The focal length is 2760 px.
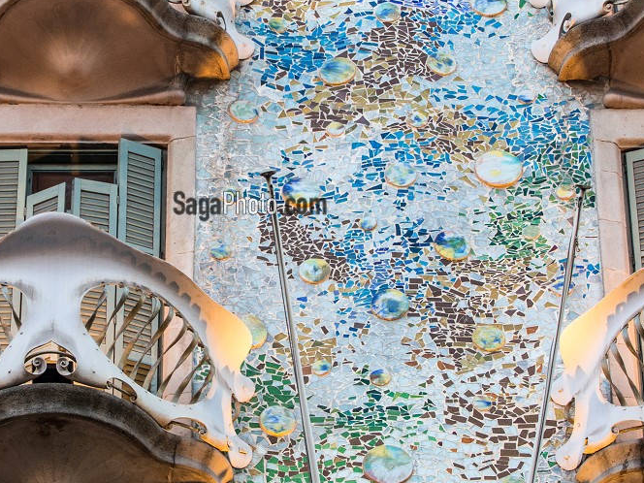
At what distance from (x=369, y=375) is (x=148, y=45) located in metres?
2.85

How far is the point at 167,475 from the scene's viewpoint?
657 inches

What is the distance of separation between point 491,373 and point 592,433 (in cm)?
86

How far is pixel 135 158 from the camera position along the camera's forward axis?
1839 centimetres

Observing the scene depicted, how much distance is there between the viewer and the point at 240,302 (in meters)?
17.7

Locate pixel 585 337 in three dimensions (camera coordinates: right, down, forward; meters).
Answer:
(1.64, 0.59, 17.26)

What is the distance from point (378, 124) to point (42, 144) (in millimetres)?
2270

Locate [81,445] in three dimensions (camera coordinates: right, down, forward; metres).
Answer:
(-1.44, 1.22, 16.55)

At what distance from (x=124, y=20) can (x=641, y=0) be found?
11.3ft

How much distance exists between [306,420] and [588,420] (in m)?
1.75

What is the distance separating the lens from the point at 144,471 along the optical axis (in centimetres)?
1667

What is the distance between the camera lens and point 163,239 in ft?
59.5

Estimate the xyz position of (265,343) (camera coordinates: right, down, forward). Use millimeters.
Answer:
(-361, 650, 17569)

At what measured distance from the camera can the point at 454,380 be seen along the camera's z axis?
17.4 m

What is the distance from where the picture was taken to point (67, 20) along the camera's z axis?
60.5 ft

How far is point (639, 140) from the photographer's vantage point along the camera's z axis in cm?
1860

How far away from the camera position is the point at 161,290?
16938 mm

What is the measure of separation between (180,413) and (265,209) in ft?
6.44
